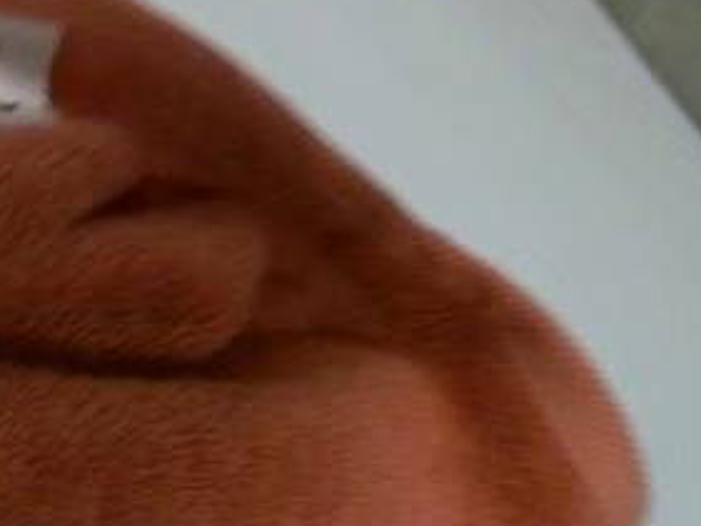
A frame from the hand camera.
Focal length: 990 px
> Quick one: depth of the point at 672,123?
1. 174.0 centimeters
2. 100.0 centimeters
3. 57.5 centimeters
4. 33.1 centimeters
3
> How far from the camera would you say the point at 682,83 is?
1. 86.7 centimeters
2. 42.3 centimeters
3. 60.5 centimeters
3
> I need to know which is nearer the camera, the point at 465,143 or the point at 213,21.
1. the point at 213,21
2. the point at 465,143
1
